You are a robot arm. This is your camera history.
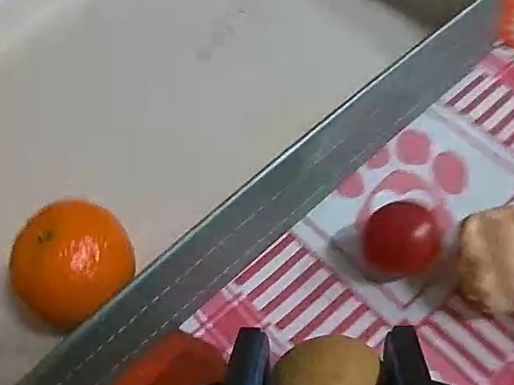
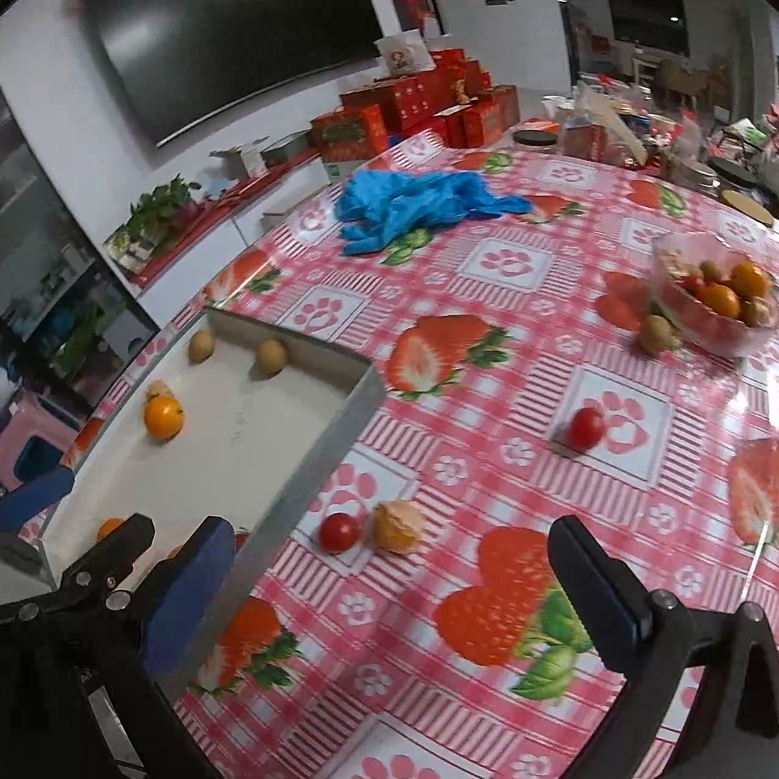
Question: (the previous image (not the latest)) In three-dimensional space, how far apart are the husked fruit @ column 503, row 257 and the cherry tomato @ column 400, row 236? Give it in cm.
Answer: 2.9 centimetres

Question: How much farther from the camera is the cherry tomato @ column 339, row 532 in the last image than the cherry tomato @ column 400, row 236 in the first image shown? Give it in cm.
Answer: 4.4 centimetres

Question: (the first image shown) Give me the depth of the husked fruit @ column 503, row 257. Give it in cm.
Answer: 13.4 centimetres

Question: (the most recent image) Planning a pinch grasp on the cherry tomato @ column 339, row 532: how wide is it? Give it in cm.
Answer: 2.6 centimetres

